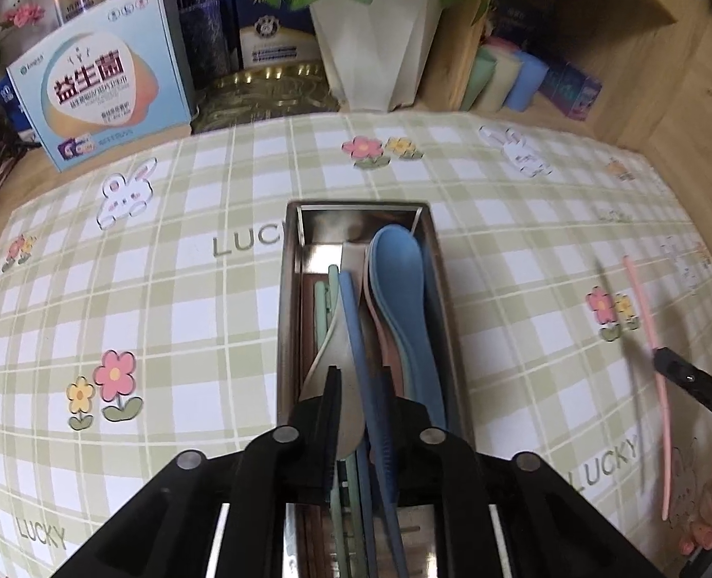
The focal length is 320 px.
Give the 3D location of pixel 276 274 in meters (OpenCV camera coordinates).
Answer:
(-0.057, -0.010, 0.223)

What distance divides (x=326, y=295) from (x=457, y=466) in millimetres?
159

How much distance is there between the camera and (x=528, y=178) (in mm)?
310

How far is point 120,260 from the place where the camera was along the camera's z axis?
22.0cm

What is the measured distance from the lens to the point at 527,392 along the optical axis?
0.19 m

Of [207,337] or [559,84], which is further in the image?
[559,84]

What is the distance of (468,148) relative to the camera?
323 mm

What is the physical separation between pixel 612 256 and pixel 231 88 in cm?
59.7

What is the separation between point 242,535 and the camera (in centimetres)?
4.4

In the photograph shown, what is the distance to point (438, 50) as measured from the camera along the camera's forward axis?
0.32 m

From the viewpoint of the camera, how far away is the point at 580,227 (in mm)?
279

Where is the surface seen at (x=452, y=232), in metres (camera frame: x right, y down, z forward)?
(0.080, -0.047, 0.254)

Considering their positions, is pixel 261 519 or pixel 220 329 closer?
pixel 261 519

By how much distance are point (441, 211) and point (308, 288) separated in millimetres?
137

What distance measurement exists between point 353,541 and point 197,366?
14.6cm

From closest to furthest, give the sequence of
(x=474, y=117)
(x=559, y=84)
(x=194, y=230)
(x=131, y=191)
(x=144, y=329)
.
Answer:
(x=144, y=329), (x=194, y=230), (x=131, y=191), (x=474, y=117), (x=559, y=84)

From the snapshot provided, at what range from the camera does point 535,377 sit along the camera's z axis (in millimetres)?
196
